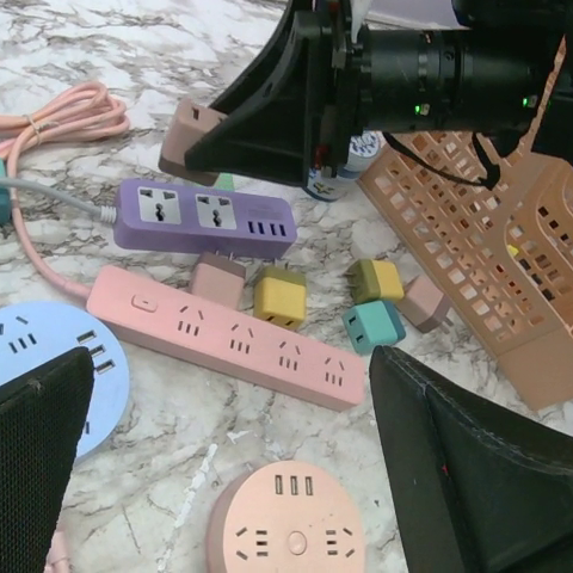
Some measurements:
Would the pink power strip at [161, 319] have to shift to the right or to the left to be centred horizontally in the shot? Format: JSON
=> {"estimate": "right"}
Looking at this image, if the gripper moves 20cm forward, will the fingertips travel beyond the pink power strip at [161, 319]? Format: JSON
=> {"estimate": true}
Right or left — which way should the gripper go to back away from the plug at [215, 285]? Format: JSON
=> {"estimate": "right"}
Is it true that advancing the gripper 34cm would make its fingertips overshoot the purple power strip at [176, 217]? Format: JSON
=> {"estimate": true}
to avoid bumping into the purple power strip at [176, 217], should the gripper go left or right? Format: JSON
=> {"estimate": "right"}
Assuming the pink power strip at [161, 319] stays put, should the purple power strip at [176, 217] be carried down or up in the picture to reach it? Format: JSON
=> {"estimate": "down"}
